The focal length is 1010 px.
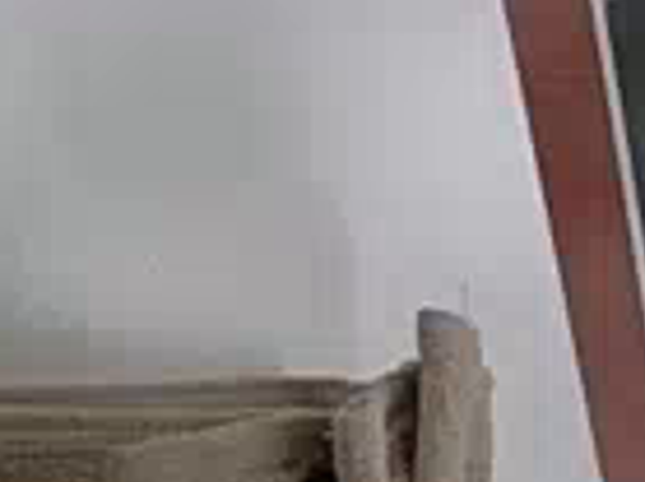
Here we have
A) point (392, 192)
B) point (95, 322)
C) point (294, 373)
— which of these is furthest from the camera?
point (392, 192)

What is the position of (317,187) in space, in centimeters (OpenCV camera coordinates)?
(-0.2, -1.8, 33.2)

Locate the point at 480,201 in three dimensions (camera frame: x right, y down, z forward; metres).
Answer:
(0.066, -0.017, 0.430)

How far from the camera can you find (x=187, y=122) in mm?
280

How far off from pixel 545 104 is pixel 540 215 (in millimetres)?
2217

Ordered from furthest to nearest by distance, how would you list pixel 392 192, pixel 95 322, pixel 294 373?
pixel 392 192 > pixel 294 373 > pixel 95 322

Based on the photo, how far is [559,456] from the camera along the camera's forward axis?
1.615ft

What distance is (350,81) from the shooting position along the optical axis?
0.349 metres

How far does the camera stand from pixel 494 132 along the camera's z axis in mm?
442

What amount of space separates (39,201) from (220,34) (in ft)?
0.278

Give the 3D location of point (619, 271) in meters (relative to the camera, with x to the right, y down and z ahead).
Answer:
(0.854, 0.086, 2.979)

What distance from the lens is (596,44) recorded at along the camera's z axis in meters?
2.857

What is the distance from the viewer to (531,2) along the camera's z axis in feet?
8.368

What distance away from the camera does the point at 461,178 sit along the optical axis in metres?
0.417

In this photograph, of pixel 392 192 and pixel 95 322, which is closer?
pixel 95 322

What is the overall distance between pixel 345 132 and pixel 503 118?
12.6 cm

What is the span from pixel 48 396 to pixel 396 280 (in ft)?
0.540

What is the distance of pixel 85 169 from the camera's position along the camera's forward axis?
0.250 metres

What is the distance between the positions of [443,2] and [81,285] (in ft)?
0.716

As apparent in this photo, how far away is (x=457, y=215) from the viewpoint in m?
0.411

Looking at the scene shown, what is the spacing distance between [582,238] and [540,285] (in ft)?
7.872
